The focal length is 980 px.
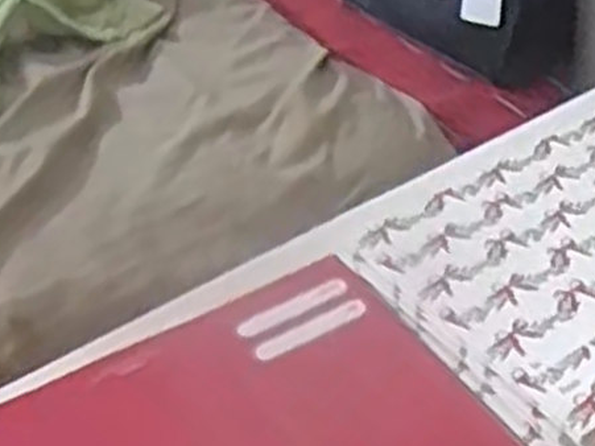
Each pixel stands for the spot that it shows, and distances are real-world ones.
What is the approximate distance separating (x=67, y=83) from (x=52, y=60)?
4.9cm

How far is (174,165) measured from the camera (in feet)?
2.720

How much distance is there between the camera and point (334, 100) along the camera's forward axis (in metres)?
0.897

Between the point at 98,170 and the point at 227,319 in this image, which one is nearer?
the point at 227,319

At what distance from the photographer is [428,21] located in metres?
1.014

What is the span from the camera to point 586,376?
456mm

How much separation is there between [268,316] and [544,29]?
1.863 ft

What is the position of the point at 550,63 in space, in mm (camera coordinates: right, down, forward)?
(263, -165, 1002)

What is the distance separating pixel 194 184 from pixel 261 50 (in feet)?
0.754

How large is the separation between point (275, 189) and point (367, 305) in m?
0.303

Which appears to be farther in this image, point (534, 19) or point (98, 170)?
point (534, 19)

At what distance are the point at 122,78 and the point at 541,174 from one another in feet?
1.651

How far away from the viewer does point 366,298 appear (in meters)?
0.538

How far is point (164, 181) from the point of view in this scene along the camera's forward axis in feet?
2.675

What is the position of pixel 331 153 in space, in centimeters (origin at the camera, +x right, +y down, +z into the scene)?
(3.0, -6.0, 85.1)

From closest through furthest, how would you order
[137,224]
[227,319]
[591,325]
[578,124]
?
1. [591,325]
2. [227,319]
3. [578,124]
4. [137,224]

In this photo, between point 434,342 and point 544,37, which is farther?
point 544,37

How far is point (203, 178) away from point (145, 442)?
0.363m

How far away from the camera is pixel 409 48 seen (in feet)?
3.358

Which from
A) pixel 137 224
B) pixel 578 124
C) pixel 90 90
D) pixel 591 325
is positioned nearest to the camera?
pixel 591 325

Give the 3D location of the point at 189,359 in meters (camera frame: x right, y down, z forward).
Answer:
(-0.055, 0.070, 0.513)

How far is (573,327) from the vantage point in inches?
18.91

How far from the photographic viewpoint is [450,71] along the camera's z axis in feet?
3.242
